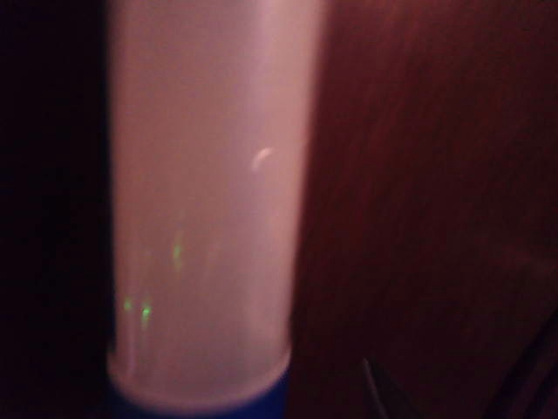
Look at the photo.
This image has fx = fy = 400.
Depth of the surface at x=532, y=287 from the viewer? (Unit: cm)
15.6 centimetres
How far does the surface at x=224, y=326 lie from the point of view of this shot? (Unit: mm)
106 millimetres
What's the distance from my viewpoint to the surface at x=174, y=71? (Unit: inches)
3.5 inches
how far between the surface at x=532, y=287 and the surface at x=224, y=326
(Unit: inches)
4.9 inches
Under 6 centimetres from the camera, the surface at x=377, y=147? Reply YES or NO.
NO
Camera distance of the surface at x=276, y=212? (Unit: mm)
106 millimetres
